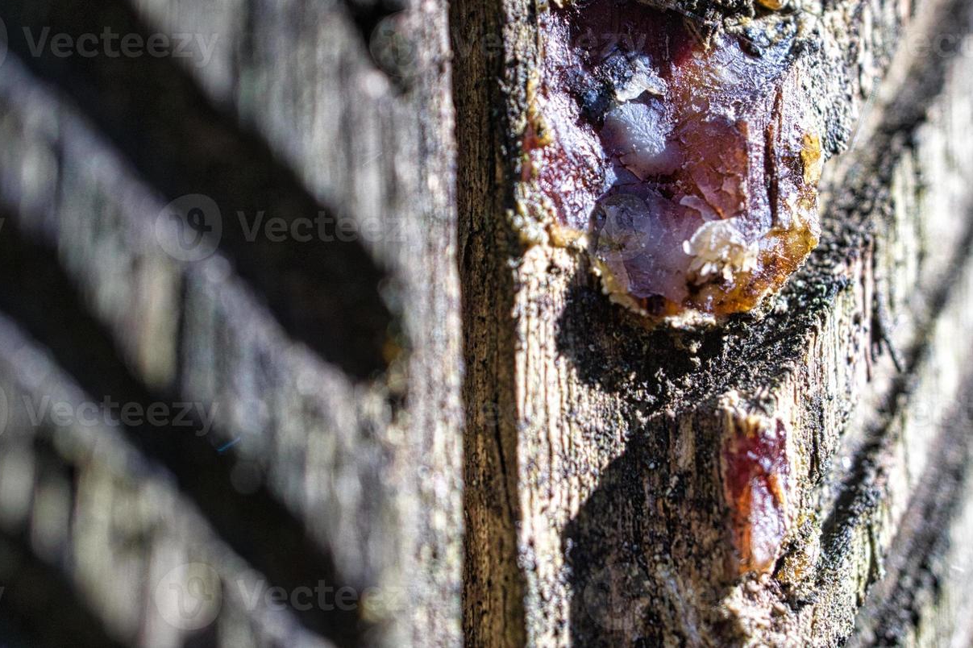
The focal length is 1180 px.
(1) Say which is more distant from the camera: the spot at pixel (165, 318) or the dried sap crust at (673, 156). Answer in a sentence.
Solution: It would be the dried sap crust at (673, 156).
(2) What's the camera's distance to the spot at pixel (796, 369)? No need to be exact. Tell me briefly.
Solution: Roughly 14 cm from the viewpoint.
(3) From the camera, how far is the spot at pixel (544, 160)? No need to be exact. Tell me briefly.
Solution: Approximately 14 cm.
(4) the depth at the spot at pixel (347, 451)? No need to be exact. Tell me briefly.
Solution: Estimated at 13 cm.
(5) What distance separates the spot at pixel (347, 451) from the dried sap crust at (673, 156)? No need to be exact. Tell me briefly.
Solution: roughly 5 cm
